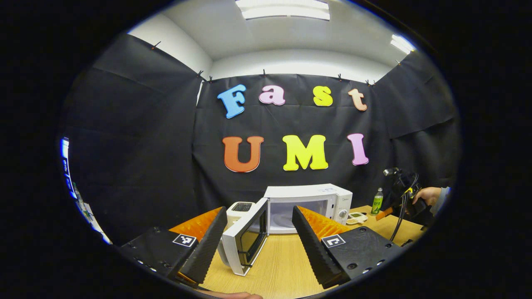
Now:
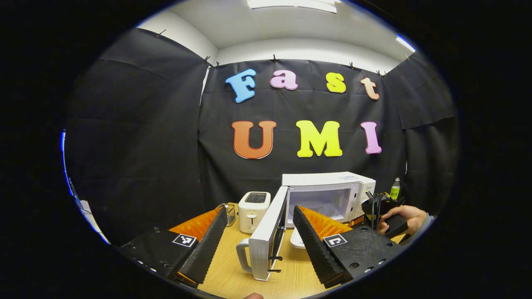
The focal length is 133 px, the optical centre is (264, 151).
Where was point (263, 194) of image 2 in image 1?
[249, 204]
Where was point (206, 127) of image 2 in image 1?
[199, 141]
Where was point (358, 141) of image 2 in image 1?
[345, 153]
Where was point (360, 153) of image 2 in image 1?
[346, 164]
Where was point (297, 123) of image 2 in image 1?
[284, 138]
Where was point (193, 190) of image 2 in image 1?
[187, 200]
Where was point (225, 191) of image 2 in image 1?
[216, 201]
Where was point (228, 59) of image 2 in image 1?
[221, 72]
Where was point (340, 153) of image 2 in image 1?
[326, 165]
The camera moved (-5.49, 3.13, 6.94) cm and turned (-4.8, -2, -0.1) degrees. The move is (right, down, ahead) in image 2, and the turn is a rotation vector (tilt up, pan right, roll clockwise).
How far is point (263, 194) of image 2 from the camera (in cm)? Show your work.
Same point in image 1: (249, 204)
Lens distortion: too large to triangulate
Depth ≈ 61.0 cm
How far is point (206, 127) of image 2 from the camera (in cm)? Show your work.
Same point in image 1: (199, 141)
Lens distortion: too large to triangulate
Depth ≈ 90.9 cm
